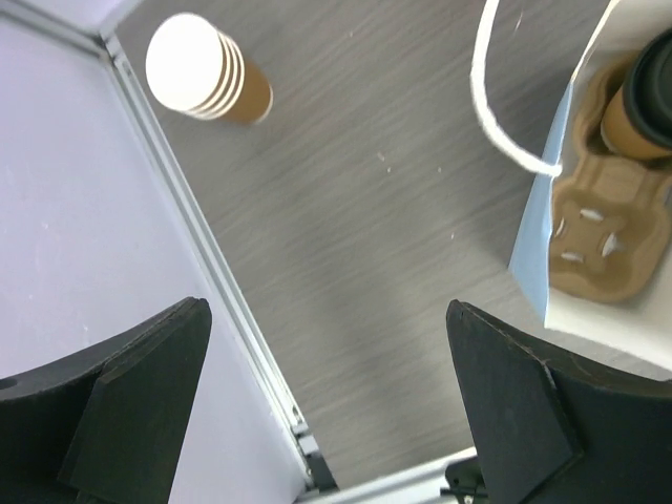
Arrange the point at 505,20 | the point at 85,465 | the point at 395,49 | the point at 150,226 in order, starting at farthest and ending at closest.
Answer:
the point at 150,226
the point at 395,49
the point at 505,20
the point at 85,465

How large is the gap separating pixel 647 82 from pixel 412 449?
1.369ft

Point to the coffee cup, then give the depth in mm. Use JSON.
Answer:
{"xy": [200, 71], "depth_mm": 388}

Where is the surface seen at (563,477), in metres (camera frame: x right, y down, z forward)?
(0.042, 0.041, 0.075)

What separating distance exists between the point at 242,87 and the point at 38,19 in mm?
349

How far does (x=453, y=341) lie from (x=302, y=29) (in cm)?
46.2

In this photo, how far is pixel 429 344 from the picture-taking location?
0.463m

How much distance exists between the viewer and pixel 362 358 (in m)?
0.491

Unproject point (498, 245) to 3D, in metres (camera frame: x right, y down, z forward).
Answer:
(0.169, -0.010, 0.431)

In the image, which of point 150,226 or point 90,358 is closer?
point 90,358

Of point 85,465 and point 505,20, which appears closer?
point 85,465

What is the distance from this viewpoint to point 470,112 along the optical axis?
0.431m

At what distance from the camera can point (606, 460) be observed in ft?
0.208

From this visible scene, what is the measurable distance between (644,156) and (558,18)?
170mm

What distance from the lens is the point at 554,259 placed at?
0.407m

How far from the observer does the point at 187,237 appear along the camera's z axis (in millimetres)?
608

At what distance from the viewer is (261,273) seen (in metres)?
0.529

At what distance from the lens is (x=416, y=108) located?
450mm
